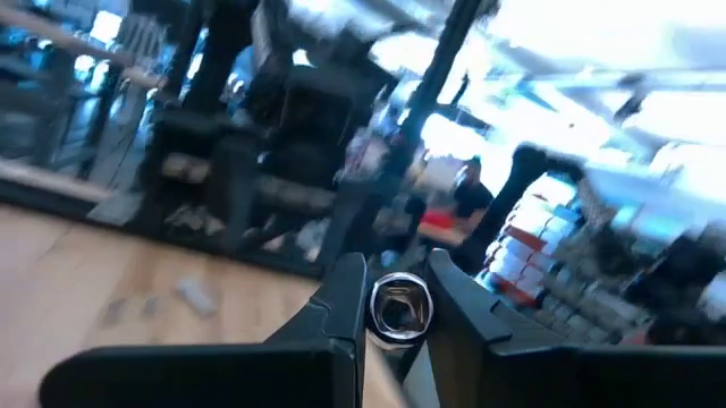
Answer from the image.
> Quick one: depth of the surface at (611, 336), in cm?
284.1
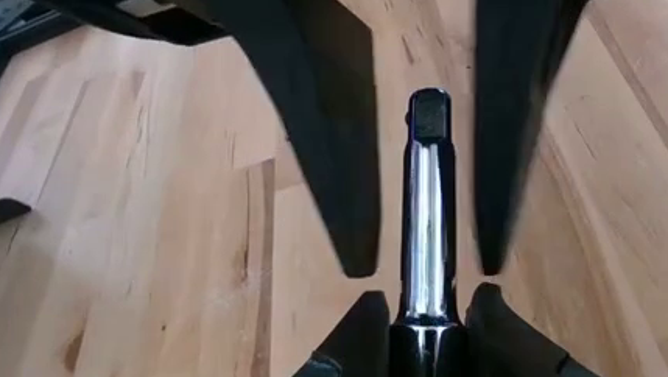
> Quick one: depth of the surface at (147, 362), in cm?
29.1
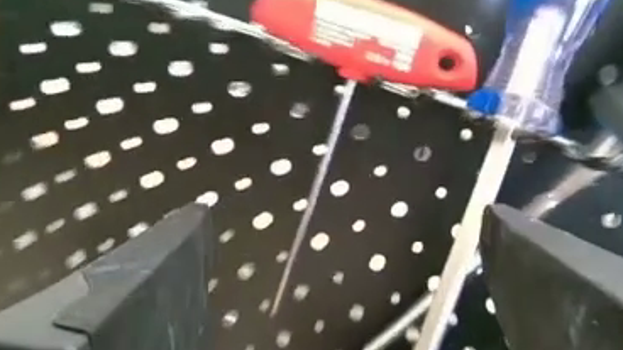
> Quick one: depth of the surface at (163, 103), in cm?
22.1
